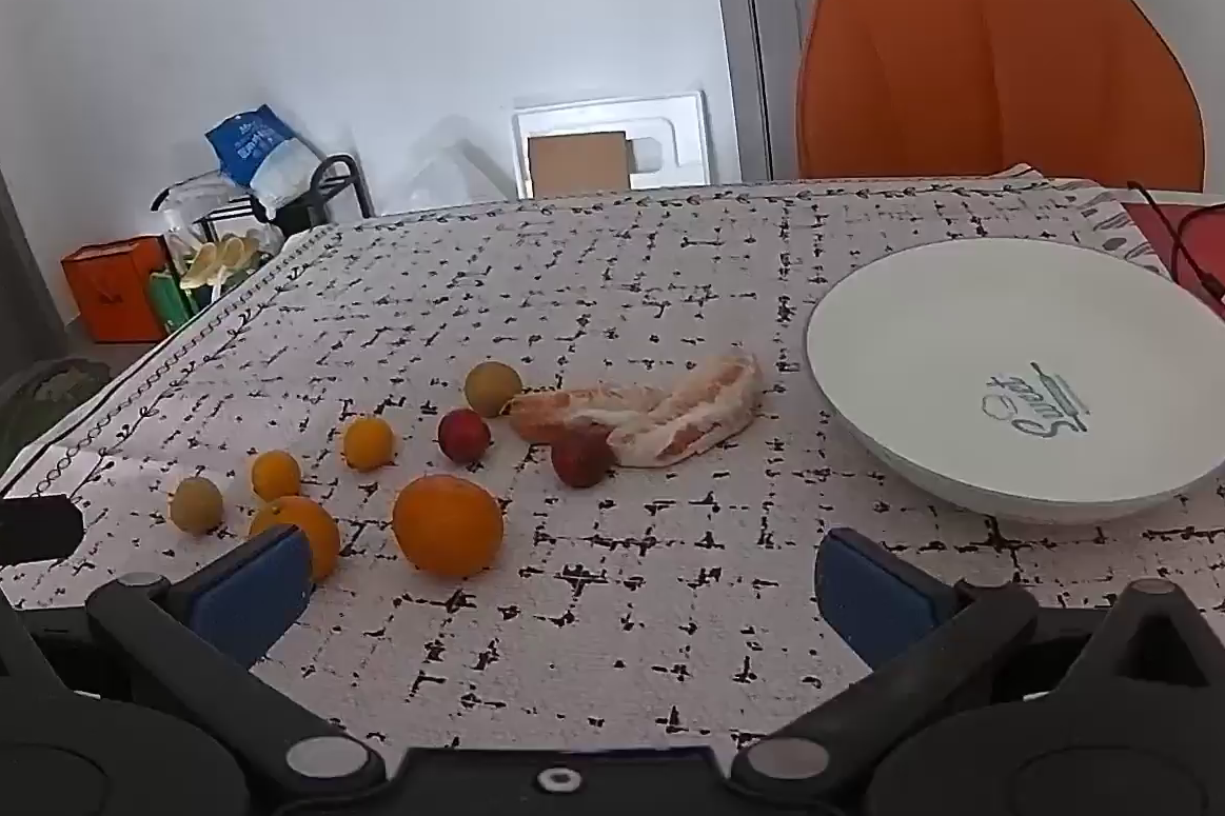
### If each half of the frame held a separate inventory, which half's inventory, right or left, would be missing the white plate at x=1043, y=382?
left

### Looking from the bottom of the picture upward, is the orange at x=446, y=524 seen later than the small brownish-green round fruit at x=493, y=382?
no

